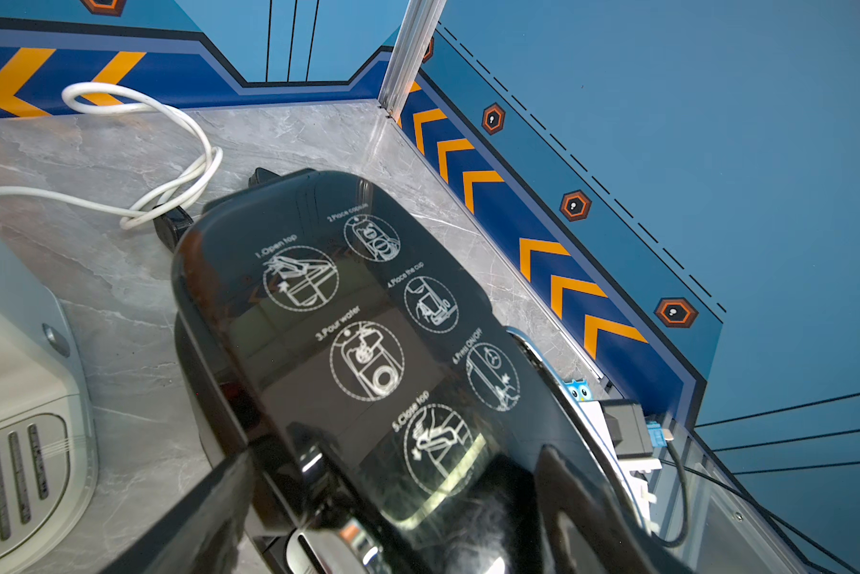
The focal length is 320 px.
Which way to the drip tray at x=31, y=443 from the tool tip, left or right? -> left
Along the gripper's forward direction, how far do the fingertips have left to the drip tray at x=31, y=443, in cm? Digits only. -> 8.2
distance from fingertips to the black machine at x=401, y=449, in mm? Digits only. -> 12
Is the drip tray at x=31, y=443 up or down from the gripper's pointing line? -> down
